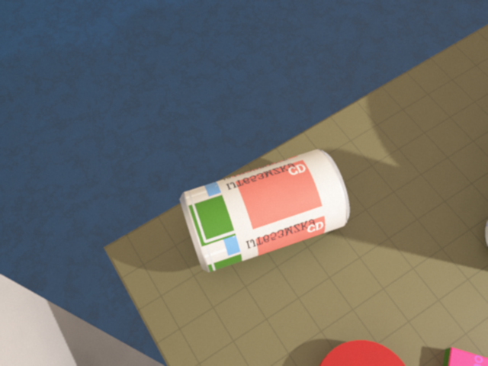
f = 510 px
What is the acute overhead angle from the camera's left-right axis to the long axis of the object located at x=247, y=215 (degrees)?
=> 19
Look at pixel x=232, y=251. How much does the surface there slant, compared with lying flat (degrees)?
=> 63
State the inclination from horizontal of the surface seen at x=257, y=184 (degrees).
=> 17
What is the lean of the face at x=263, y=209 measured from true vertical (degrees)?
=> 70
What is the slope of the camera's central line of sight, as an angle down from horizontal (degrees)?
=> 65
